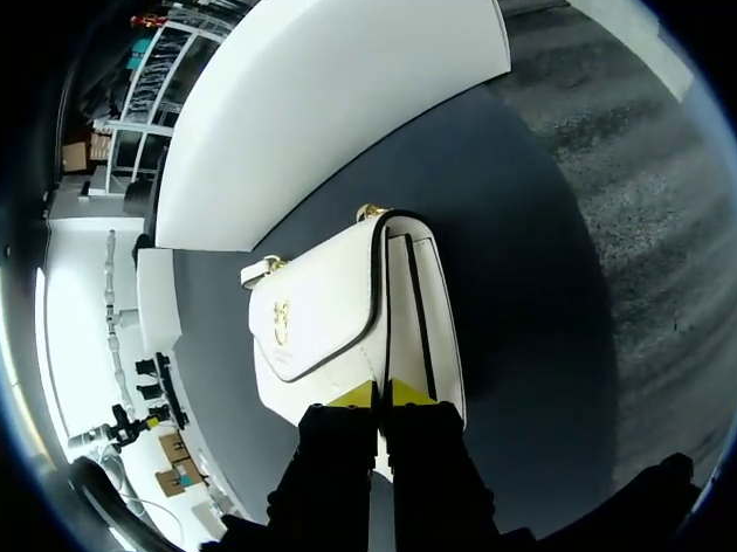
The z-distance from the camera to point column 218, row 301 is 409 millimeters.
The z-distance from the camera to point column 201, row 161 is 156 millimeters.
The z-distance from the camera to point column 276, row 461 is 333 millimeters.
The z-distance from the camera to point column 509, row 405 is 145 millimeters.
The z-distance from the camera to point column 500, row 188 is 153 millimeters.
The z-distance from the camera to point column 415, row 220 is 140 millimeters.
